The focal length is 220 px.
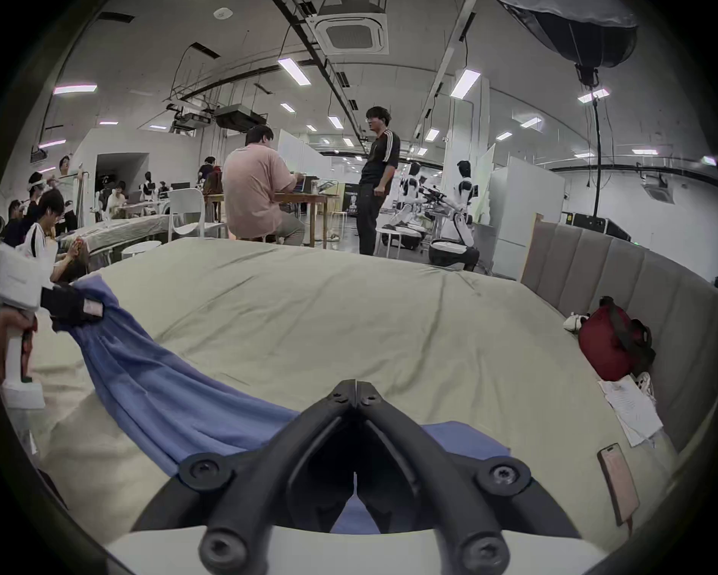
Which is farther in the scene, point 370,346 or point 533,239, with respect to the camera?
point 533,239

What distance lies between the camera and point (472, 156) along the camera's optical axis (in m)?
4.497

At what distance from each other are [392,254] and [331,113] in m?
6.235

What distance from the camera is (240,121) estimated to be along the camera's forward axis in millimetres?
4621

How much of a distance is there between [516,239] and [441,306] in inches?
112.69

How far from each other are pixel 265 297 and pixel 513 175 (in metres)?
3.263

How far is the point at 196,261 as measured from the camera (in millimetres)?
672

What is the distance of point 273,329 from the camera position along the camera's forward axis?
38.4 cm

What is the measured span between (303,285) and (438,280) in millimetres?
492

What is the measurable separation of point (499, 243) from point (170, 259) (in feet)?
11.157

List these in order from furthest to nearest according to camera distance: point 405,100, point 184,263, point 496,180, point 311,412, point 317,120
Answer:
point 317,120 → point 405,100 → point 496,180 → point 184,263 → point 311,412

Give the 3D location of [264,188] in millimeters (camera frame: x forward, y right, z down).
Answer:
(1313, -659, -685)

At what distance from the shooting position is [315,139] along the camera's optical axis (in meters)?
7.108

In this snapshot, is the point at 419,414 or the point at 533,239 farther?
the point at 533,239

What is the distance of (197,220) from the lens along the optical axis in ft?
4.731

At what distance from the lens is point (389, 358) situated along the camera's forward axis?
35.1cm

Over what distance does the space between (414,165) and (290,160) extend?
4810mm

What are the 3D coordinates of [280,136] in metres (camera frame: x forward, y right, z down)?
(5.467, -2.481, -4.781)

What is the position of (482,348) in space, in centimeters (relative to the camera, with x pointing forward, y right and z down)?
(39.9, 26.1, 12.8)

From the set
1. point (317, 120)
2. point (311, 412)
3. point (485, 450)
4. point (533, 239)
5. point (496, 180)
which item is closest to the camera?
point (311, 412)

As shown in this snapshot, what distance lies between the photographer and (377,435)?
0.225 feet

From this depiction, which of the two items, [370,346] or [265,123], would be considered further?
[265,123]

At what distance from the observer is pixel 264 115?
5.258m
